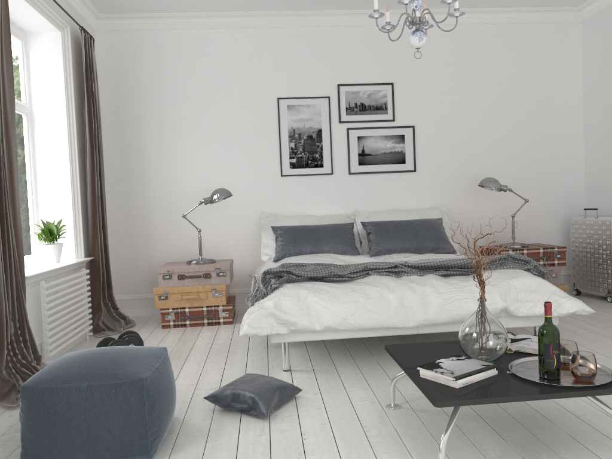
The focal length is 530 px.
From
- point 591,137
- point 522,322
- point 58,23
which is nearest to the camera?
point 522,322

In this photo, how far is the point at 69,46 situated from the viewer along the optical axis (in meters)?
4.57

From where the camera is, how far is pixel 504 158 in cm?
569

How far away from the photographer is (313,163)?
18.1 feet

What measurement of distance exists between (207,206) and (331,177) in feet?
4.37

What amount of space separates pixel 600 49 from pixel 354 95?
255 cm

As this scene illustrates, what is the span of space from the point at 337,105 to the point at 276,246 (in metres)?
1.67

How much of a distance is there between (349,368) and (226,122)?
121 inches

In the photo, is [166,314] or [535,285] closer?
[535,285]

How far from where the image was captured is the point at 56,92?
4504 millimetres

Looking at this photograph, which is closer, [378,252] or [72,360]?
[72,360]

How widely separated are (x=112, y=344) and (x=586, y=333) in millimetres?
3458

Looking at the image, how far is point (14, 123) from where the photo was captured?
10.7 ft

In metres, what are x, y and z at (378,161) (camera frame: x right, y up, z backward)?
(0.76, 0.71, -5.58)

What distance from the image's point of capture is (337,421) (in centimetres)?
256

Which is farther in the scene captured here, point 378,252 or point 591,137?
point 591,137

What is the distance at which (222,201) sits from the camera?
548cm

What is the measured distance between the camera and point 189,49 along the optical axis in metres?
5.39

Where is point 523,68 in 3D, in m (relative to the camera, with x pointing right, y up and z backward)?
(2.32, 1.72, -5.67)

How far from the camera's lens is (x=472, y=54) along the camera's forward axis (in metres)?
5.62

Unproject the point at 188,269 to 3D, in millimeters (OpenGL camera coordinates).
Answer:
(-1055, -357, -4762)

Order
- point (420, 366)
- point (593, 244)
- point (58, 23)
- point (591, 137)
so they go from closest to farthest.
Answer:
1. point (420, 366)
2. point (58, 23)
3. point (593, 244)
4. point (591, 137)

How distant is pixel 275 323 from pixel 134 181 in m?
2.88
